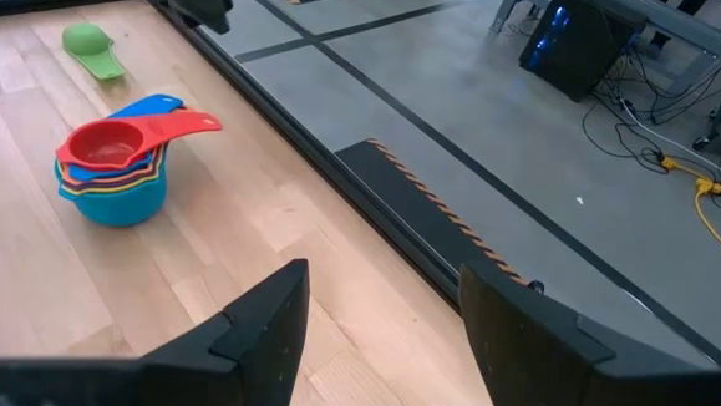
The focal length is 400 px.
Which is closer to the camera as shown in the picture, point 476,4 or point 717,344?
point 717,344

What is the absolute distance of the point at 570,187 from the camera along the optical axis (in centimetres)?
194.8

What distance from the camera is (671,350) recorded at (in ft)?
4.800

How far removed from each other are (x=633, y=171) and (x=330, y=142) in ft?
5.283

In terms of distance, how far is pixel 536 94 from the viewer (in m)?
2.486

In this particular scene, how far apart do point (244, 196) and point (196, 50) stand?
275mm

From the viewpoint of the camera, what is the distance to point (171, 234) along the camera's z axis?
36.4cm

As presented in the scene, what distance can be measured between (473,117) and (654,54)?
1.636 meters

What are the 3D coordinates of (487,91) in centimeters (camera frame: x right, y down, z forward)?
(74.3, -65.3, 237.8)

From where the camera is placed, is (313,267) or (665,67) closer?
(313,267)

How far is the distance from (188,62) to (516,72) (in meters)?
2.492

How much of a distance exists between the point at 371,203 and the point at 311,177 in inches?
3.03

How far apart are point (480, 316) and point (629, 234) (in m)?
2.083

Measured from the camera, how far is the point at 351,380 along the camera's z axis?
0.315 meters

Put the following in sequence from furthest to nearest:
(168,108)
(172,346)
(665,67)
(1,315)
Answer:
(665,67), (168,108), (1,315), (172,346)

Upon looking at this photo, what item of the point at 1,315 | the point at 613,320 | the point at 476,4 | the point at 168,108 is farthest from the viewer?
the point at 476,4

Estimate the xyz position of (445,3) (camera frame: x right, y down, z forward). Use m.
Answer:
(0.650, -1.540, 3.112)

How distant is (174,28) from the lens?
0.576 metres

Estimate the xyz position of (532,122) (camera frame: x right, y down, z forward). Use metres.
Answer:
(0.952, -0.445, 2.254)

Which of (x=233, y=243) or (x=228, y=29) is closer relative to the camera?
(x=228, y=29)

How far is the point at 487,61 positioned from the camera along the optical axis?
262.5 cm

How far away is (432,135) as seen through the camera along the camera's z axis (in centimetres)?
198.7

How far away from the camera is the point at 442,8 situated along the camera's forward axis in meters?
3.037
